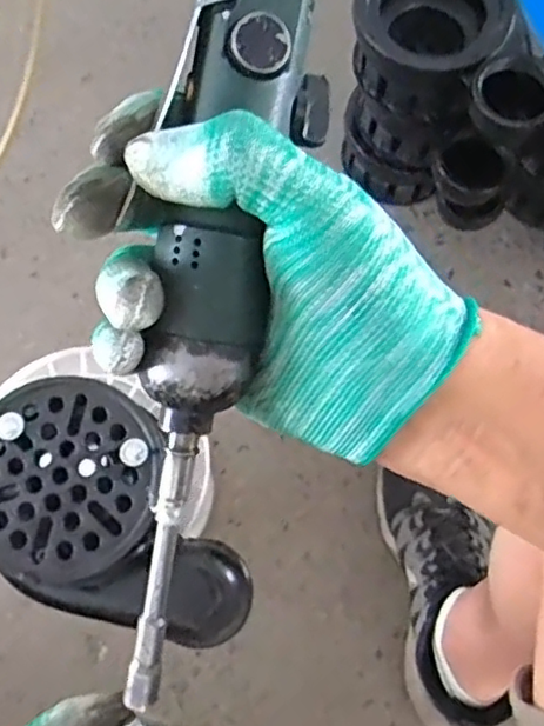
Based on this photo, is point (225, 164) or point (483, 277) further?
point (483, 277)

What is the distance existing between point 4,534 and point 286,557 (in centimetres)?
36.6

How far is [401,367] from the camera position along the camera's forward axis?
23.2 cm

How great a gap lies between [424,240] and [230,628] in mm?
547

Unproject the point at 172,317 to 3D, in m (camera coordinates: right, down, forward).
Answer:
(-0.032, -0.015, 0.231)

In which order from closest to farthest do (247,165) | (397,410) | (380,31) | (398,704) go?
1. (247,165)
2. (397,410)
3. (380,31)
4. (398,704)

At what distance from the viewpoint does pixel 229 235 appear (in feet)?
0.751

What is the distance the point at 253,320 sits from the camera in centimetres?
24.0

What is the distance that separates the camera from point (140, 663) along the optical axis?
10.28 inches

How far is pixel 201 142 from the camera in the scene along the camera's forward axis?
20.4 centimetres

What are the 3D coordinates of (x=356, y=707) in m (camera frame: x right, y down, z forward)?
(0.086, 0.348, 0.738)

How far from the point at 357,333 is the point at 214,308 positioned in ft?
0.155

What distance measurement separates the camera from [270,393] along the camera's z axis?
252 millimetres

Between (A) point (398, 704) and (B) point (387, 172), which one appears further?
(B) point (387, 172)

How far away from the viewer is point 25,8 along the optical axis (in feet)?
2.925

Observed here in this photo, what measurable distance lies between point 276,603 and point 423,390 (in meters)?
0.573

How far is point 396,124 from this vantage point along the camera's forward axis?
0.733m

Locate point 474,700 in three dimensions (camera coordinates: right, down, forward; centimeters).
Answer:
(17.6, 29.2, 63.0)

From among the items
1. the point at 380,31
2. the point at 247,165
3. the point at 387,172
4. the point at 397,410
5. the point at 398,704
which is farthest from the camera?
the point at 387,172

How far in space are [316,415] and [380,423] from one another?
0.022 m

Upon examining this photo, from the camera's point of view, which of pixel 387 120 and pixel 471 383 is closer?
pixel 471 383

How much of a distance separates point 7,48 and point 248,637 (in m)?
0.756

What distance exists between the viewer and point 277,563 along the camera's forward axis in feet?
2.520
